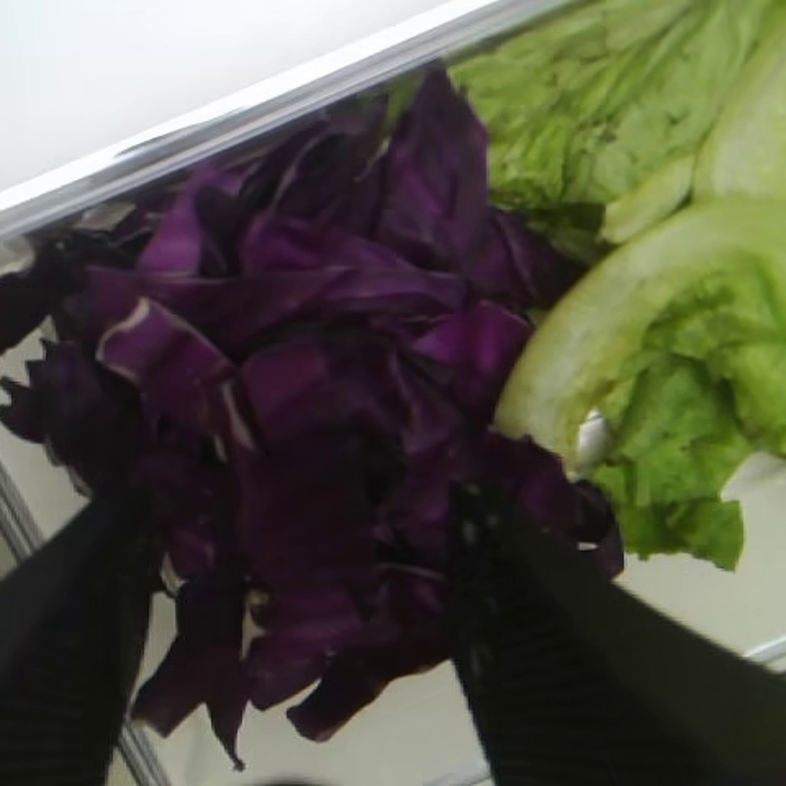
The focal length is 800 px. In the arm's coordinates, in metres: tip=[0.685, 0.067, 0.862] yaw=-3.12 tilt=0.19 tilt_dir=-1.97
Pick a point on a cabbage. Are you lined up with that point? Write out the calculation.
Cabbage: at (308, 362)
Going straight down, the gripper lands at: (286, 481)
Error right in the image ≈ 0.003 m
Error up in the image ≈ 0.023 m
Image right, in the arm's axes = (cos(yaw), sin(yaw)) = (cos(-3.12), sin(-3.12)) = (-1.000, -0.022)
Image up, in the arm's axes = (-sin(yaw), cos(yaw)) = (0.022, -1.000)
Move = error right * image right + error up * image up = 0.003 * (-1.000, -0.022) + 0.023 * (0.022, -1.000) = (-0.002, -0.023) m
Goal = tip + move = (0.685, 0.067) + (-0.002, -0.023) = (0.683, 0.044) m
Length of the move = sqrt((-0.002)^2 + (-0.023)^2) = 0.023 m
Lined up (within 0.02 m)? 0.023 >= 0.02, so no
